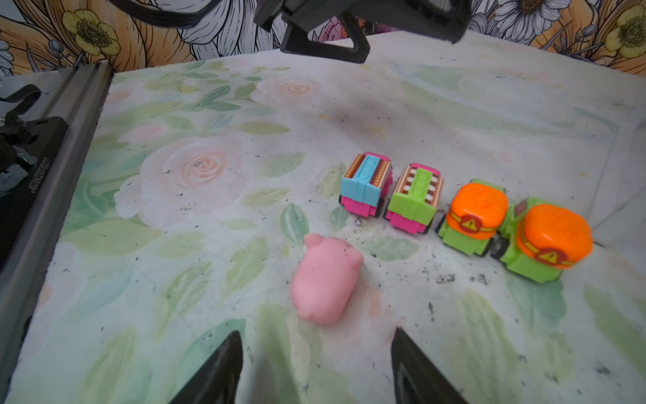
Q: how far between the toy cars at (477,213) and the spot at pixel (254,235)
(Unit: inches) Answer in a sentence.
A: Measured in 3D, the distance from the toy cars at (477,213) to the spot at pixel (254,235) is 5.2 inches.
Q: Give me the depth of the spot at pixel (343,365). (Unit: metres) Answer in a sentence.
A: From the viewpoint of this photo, the spot at pixel (343,365) is 0.107 metres away.
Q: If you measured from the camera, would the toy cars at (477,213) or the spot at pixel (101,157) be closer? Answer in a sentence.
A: When the toy cars at (477,213) and the spot at pixel (101,157) are compared by distance to the camera, the closer is the toy cars at (477,213).
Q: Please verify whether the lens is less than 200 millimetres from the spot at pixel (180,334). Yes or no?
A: yes
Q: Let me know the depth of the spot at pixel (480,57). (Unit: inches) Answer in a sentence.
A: The distance between the lens and the spot at pixel (480,57) is 15.2 inches.
